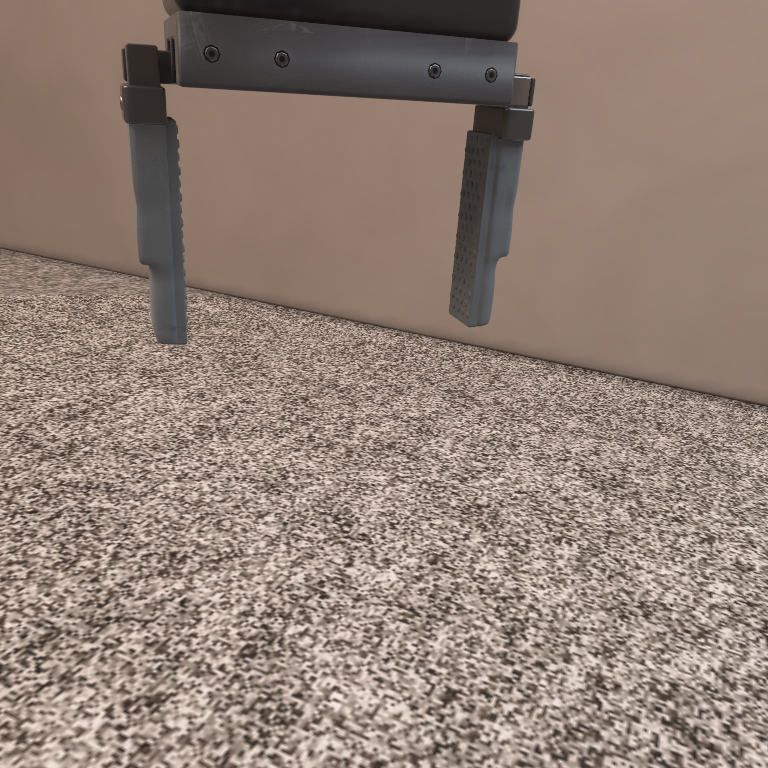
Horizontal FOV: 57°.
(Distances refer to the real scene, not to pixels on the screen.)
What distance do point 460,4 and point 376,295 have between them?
165.4cm

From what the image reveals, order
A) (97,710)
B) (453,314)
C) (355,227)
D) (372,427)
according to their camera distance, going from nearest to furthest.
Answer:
(453,314) < (97,710) < (372,427) < (355,227)

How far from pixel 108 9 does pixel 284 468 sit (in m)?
1.611

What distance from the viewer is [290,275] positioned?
1966 mm

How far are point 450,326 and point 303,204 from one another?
51.7 cm

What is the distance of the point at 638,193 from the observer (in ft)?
5.059

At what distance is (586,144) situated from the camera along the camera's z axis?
1559 mm

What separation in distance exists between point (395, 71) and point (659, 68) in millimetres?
1469

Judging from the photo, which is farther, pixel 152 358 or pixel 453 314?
pixel 152 358

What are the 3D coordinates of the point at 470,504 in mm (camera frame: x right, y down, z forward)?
(125, 174, 1020)

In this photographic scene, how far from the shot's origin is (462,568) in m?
0.866

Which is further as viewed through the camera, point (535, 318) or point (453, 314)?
point (535, 318)

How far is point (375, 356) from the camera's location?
5.413 ft

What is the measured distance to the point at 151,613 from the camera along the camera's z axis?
2.418 feet

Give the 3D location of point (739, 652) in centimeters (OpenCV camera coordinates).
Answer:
(38.5, 29.1, 76.3)

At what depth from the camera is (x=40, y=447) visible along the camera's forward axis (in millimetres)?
1066

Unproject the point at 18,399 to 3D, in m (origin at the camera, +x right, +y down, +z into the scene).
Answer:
(-0.637, 0.027, 1.228)

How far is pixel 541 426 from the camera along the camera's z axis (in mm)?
1330

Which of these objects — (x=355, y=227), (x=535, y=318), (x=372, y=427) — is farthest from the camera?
(x=355, y=227)

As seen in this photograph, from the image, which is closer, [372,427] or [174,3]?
[174,3]

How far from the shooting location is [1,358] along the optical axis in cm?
141.2

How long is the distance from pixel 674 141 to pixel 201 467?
117.4 centimetres

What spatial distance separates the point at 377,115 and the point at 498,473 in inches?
40.63
